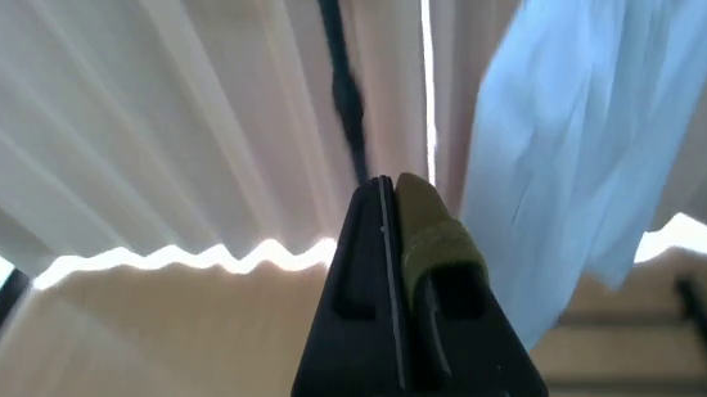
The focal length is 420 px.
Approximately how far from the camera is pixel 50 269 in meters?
1.43

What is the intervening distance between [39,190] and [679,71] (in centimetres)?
138.8

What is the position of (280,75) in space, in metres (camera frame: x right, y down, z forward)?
(-0.136, -0.231, 0.780)

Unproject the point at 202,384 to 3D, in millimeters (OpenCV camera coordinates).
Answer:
(-431, 532, 1166)

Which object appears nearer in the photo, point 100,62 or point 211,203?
point 100,62

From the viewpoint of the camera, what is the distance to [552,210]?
35.1cm

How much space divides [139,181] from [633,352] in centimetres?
127.8

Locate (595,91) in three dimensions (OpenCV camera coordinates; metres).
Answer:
(0.175, -0.077, 0.296)

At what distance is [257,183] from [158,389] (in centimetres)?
69.0

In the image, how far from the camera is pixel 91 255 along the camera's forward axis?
55.04 inches

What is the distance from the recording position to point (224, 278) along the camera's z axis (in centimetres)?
135.8

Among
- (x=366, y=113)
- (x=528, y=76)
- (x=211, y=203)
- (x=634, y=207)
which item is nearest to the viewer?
(x=528, y=76)

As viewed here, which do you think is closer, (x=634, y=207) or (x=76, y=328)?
(x=634, y=207)

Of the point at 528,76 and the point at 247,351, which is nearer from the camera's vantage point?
the point at 528,76

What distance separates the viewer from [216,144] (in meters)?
0.94

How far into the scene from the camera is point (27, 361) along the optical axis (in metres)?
1.30

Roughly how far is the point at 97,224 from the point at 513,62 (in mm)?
1318

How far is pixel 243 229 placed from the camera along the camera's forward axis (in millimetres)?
1214

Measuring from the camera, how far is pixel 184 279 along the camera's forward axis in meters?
1.38

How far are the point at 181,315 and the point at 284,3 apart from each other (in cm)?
104.1

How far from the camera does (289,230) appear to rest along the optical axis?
1.20 m

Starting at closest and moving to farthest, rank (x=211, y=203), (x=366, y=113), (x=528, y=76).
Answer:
(x=528, y=76) → (x=366, y=113) → (x=211, y=203)

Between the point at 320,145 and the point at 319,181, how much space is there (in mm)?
131
